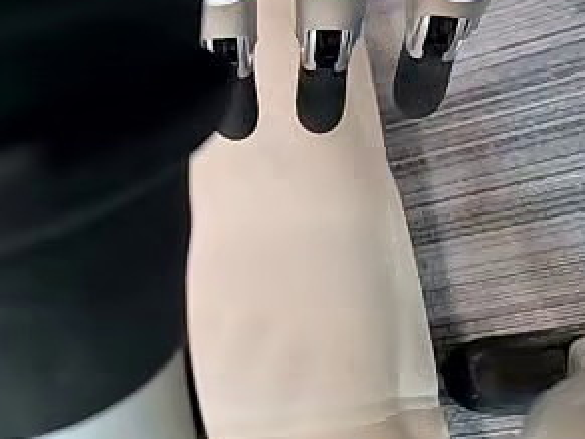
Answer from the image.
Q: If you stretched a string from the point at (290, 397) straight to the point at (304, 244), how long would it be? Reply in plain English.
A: About 7.2 cm, straight-line.
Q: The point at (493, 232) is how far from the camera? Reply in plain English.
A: Approximately 56.8 cm.
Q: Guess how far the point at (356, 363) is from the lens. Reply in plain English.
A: About 30.8 cm.
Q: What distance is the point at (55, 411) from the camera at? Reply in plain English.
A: Maybe 6.2 cm.
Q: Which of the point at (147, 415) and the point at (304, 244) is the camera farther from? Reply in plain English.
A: The point at (304, 244), by depth.
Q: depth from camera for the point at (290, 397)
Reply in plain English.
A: Around 26.2 cm.
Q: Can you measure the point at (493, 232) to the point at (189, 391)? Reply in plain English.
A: They're about 52.9 cm apart.
